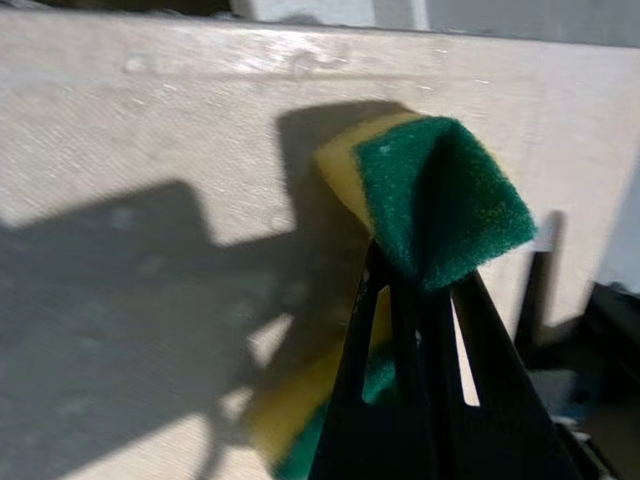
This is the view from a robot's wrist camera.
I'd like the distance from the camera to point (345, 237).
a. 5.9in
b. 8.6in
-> a.
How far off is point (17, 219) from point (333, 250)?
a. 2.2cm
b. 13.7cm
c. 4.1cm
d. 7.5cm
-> d.
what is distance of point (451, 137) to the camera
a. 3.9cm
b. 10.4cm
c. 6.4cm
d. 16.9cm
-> b.
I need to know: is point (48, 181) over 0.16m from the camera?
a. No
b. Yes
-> a.
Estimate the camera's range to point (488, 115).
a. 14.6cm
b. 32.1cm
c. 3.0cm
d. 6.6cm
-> a.
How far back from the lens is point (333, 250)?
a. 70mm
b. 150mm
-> b.
